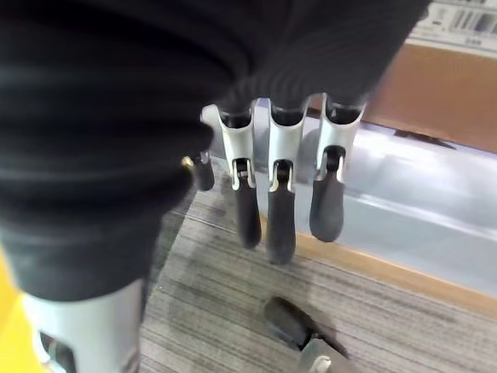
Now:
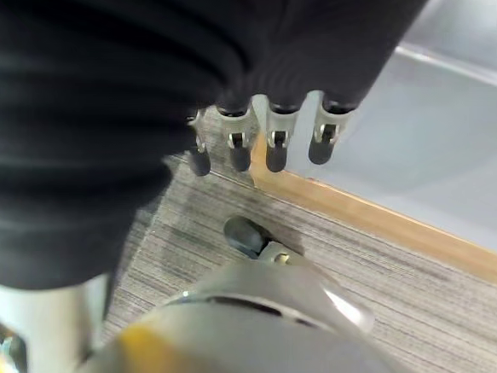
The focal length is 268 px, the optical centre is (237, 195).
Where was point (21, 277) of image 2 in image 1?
on the gripper
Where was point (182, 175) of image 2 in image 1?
[185, 229]
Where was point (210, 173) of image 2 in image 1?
[212, 226]
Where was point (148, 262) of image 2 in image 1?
[155, 318]
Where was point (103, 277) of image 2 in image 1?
on the gripper
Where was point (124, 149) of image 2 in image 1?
on the gripper
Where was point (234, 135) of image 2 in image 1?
moved
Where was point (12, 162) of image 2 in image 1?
on the gripper
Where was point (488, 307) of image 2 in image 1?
out of view
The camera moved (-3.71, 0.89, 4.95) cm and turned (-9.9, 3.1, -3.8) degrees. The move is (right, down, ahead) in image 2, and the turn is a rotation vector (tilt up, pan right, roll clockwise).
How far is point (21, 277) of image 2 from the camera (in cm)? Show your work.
Match in image 1: it moves with the camera, so can't triangulate
Estimated depth ~ 4.9 cm
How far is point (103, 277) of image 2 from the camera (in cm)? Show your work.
Match in image 1: it moves with the camera, so can't triangulate
Estimated depth ~ 6.3 cm
